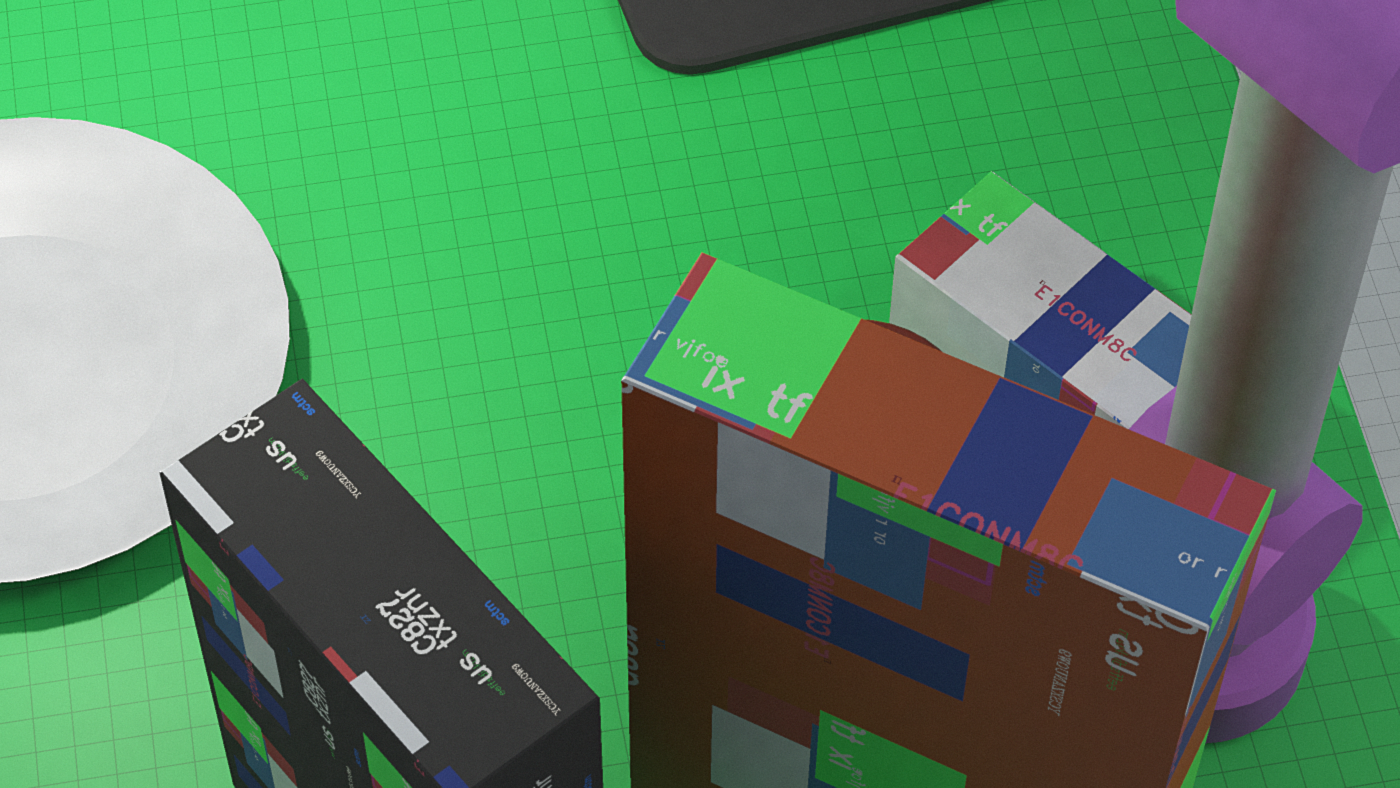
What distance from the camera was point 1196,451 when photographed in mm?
1187

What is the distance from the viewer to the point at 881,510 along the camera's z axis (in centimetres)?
103.6

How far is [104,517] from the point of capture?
135.3 centimetres

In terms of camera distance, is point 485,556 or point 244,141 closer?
point 485,556

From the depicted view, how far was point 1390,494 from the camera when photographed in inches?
95.35

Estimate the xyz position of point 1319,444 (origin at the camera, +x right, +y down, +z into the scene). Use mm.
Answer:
(254, 21, 1393)

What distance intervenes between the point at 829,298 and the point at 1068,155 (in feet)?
0.428

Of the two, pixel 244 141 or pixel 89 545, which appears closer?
pixel 89 545

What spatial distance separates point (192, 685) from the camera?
1.327 meters

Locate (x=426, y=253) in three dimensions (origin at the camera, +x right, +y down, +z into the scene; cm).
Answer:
(-11.6, -6.0, 144.3)

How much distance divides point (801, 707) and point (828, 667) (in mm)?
37

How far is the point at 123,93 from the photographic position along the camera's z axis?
1.490 meters

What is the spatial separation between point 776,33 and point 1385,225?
1.161 meters

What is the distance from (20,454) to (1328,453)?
53.4 centimetres

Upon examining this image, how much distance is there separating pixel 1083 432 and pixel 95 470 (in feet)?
1.629

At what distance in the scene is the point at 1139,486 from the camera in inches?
40.48

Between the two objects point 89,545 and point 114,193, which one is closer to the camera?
point 89,545

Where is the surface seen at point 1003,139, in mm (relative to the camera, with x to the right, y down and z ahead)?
(132, -111, 1479)

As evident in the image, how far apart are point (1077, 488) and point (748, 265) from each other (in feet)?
1.417

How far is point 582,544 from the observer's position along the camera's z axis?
136.4cm

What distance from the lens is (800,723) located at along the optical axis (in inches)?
46.13
